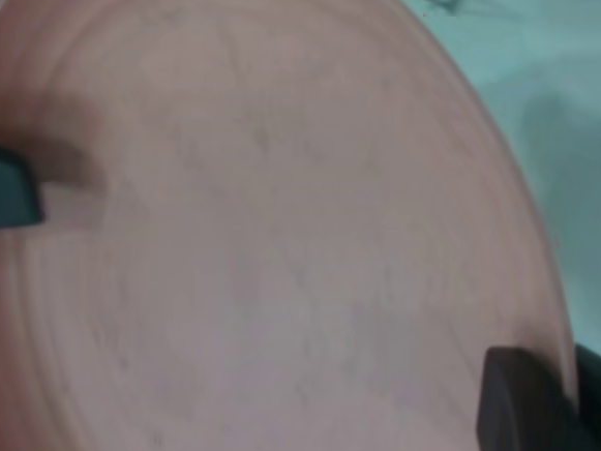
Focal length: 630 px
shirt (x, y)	Not visible
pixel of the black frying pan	Not in this picture
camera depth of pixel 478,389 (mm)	130
